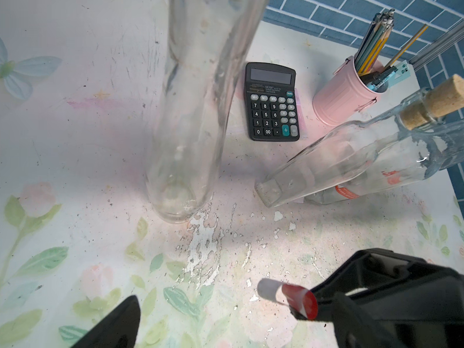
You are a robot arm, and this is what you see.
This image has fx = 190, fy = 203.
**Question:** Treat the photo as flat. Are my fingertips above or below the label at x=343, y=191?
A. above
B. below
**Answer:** B

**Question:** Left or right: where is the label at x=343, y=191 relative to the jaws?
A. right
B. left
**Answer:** A

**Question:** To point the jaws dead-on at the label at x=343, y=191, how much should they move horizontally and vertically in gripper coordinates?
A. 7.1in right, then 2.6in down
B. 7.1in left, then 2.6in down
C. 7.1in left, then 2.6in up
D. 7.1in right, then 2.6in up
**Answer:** A

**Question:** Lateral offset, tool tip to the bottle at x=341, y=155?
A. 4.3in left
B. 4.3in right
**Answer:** B

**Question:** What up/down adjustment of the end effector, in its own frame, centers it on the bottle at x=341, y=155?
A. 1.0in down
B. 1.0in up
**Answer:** B

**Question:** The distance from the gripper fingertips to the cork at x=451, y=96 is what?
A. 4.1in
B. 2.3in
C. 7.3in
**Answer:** C

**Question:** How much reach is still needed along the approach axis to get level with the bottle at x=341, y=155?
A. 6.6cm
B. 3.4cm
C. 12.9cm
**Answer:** C

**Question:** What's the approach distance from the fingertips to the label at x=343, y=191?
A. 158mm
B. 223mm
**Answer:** B

